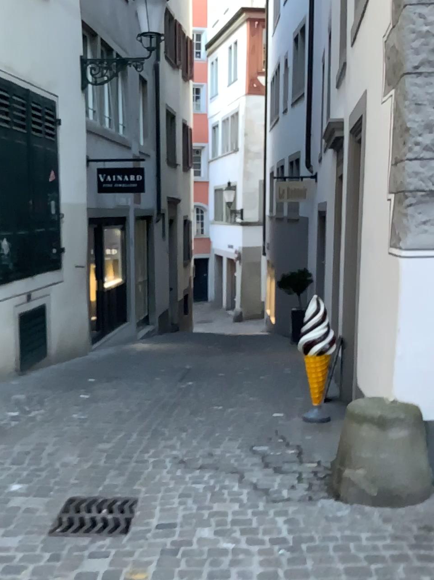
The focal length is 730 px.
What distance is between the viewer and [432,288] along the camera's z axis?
11.8 ft

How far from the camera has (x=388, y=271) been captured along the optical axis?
3.72m

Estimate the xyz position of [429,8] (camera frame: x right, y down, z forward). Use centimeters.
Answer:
(99, -131, 348)

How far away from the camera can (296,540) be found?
10.2 feet

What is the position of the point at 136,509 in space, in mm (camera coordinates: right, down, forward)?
(-398, 1092, 3575)

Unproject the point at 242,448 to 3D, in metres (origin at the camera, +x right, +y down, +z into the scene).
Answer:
(0.16, 1.00, 4.56)

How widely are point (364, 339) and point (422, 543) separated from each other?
5.95 feet

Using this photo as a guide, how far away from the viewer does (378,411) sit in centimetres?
360

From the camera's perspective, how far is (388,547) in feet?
9.81

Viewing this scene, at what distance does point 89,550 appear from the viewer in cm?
308

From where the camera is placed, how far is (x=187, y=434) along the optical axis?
489 cm

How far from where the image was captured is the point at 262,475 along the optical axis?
402 cm

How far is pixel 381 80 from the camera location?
4187 mm
